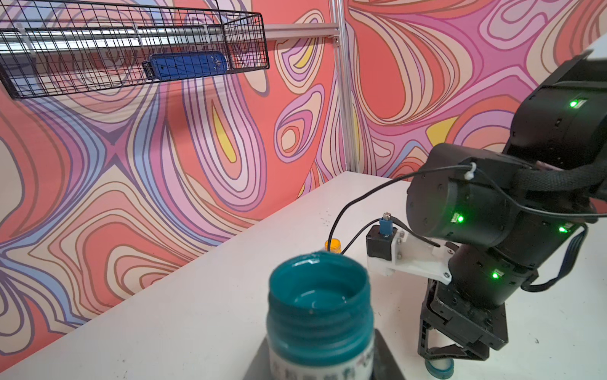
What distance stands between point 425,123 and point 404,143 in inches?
3.66

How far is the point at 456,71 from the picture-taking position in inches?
25.31

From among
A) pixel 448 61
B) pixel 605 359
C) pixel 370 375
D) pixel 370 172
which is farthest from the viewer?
pixel 370 172

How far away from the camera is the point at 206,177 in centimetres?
65.3

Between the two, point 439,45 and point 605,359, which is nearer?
point 605,359

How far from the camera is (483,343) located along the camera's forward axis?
0.23 metres

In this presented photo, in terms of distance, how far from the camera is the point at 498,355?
0.31m

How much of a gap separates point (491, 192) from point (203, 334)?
45.5 centimetres

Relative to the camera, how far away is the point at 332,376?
6.6 centimetres

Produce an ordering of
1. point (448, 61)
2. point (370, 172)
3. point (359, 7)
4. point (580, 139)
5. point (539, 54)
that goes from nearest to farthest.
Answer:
point (580, 139) < point (539, 54) < point (448, 61) < point (359, 7) < point (370, 172)

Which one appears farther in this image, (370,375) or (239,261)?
(239,261)

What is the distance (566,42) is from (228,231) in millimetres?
847

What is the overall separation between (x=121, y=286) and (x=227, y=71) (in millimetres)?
468

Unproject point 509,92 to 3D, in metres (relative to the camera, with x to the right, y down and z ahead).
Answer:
(0.482, -0.213, 0.576)

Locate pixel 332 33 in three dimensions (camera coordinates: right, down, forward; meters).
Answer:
(0.094, -0.463, 0.824)

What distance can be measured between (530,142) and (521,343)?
10.76 inches

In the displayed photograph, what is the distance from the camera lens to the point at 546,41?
1.656ft

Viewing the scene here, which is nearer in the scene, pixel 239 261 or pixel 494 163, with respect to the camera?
pixel 494 163

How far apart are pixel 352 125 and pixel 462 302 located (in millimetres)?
786

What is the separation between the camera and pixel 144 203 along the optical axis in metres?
0.57

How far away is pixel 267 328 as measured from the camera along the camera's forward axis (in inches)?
2.94

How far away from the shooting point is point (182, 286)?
0.55 m

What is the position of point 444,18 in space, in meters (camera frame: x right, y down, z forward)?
(0.349, -0.396, 0.625)
